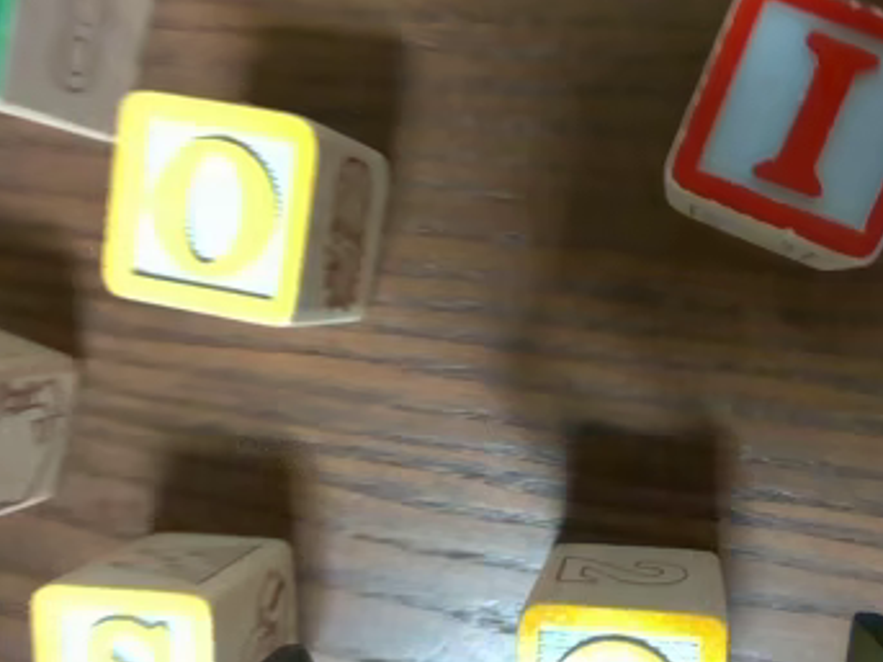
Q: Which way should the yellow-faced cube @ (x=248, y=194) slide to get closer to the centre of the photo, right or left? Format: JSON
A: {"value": "right"}
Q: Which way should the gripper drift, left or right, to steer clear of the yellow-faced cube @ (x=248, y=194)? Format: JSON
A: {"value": "right"}
